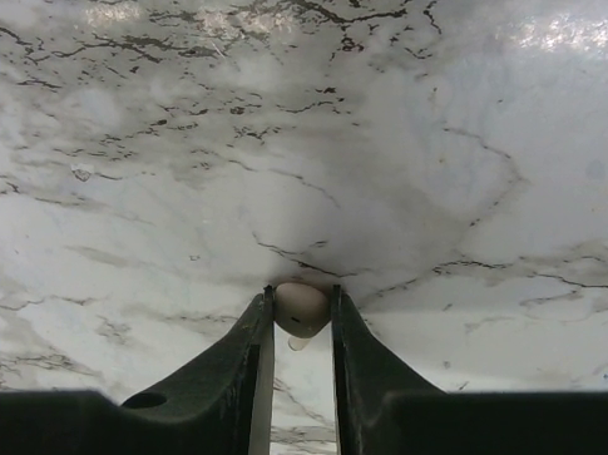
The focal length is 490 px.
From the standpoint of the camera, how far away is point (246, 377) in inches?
3.44

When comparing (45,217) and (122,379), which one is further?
(122,379)

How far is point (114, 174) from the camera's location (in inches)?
5.21

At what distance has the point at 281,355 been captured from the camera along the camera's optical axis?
6.90 inches

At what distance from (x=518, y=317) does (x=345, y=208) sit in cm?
6.2

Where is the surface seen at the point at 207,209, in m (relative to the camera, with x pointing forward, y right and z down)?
(0.134, -0.026, -0.005)

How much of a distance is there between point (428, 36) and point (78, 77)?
3.07 inches

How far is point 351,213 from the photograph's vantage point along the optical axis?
12.6 centimetres

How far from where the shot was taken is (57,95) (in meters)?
0.119

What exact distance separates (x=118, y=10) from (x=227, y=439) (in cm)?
8.5

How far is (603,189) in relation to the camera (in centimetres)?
10.7

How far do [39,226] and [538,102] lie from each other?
0.141 meters

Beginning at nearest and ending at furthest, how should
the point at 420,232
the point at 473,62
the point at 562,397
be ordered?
the point at 562,397 < the point at 473,62 < the point at 420,232

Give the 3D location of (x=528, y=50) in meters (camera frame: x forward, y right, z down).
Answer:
(0.091, 0.042, -0.033)

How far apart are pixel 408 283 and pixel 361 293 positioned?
0.57 inches

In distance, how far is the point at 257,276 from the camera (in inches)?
5.84

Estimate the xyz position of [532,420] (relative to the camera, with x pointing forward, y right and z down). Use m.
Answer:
(0.032, 0.015, 0.013)

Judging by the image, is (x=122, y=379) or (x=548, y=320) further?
(x=122, y=379)

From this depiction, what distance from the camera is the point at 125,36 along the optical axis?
0.347ft

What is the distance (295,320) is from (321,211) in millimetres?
38

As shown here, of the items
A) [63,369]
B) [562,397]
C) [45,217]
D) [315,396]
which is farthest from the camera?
[63,369]

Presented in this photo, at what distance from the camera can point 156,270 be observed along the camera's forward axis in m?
0.156

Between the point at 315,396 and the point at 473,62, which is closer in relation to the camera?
the point at 473,62
